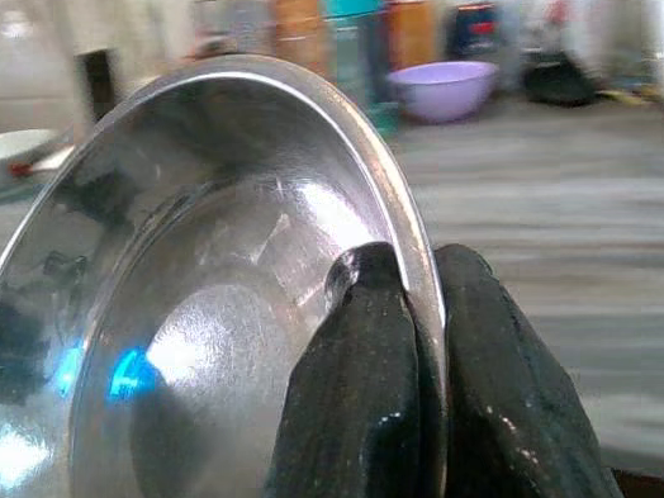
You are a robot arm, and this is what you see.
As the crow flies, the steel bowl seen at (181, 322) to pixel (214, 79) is 7.8 centimetres.
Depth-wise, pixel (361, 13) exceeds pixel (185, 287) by 39.8 centimetres.
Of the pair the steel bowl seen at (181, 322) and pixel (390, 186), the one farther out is the steel bowl seen at (181, 322).
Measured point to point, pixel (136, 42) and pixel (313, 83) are 98.9 centimetres apart.
